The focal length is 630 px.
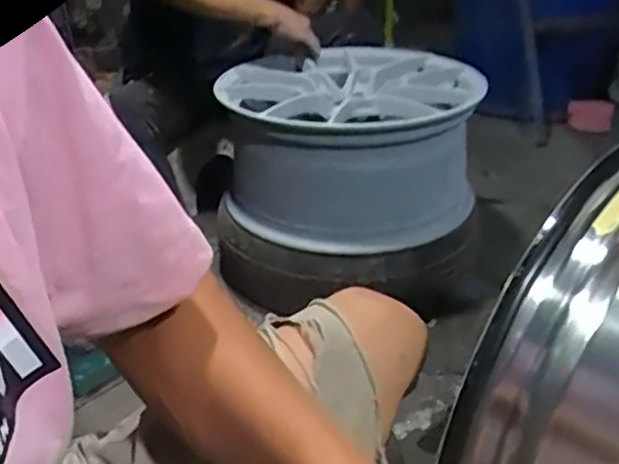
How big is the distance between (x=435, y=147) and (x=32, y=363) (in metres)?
1.015

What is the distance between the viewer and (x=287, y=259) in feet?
4.070

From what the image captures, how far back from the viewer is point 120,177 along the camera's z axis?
12.32 inches

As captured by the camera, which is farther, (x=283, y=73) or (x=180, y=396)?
(x=283, y=73)

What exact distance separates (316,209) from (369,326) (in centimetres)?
73.4

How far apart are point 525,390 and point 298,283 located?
755 mm

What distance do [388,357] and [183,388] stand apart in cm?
19.5

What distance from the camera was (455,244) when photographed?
1.359 m

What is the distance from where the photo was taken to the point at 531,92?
2681 millimetres

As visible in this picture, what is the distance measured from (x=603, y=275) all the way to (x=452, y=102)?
34.51 inches

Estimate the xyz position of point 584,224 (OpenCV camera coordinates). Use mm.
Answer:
(205, -5, 474)

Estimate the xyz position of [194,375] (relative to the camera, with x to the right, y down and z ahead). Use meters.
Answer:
(-0.067, 0.083, 0.367)

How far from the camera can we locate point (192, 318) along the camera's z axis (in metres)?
0.389

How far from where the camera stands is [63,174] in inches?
11.76

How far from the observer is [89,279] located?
1.076 ft

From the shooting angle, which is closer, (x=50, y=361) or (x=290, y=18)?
(x=50, y=361)

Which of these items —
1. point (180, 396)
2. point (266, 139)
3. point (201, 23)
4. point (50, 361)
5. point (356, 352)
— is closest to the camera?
point (50, 361)

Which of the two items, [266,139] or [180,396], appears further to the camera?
[266,139]

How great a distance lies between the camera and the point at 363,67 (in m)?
1.426

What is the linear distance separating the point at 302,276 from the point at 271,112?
0.320 meters

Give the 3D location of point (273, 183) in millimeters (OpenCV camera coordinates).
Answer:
(-71, -94, 1227)

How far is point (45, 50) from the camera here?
0.910 ft

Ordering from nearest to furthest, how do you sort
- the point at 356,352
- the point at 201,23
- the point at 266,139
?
1. the point at 356,352
2. the point at 266,139
3. the point at 201,23
